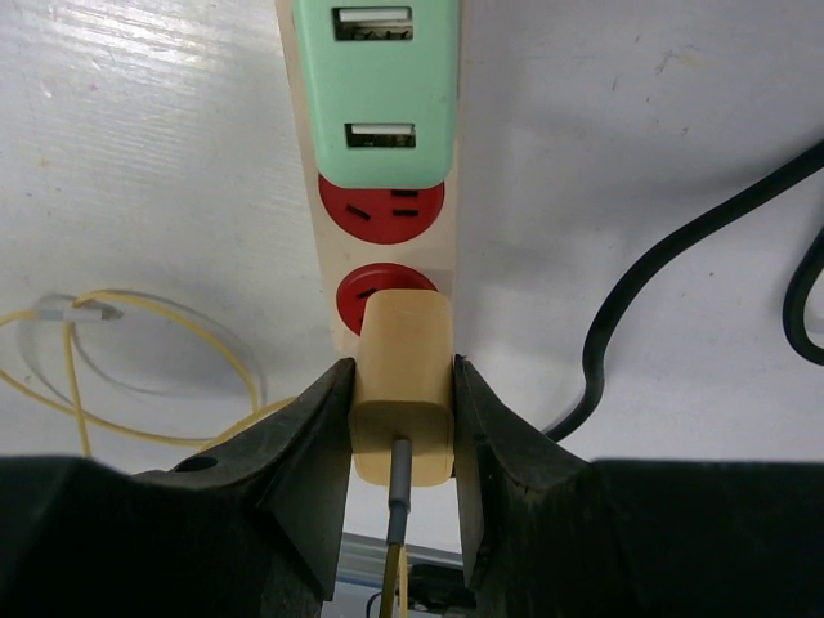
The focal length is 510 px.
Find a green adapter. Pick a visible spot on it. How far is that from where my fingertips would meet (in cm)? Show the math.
Where the fingertips would meet: pixel (404, 369), depth ≈ 14.9 cm
Green adapter: pixel (379, 58), depth ≈ 8.0 cm
Forward = object depth - fingertip depth = 8.0 - 14.9 = -6.9 cm
Right of the fingertips ≈ -0.2 cm
Down from the fingertips ≈ -5.8 cm
Distance = sqrt(forward^2 + right^2 + down^2) = sqrt((-6.9)^2 + (-0.2)^2 + (-5.8)^2) = 9.0 cm
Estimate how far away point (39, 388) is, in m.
0.275
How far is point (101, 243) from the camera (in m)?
0.206
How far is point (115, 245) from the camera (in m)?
0.206
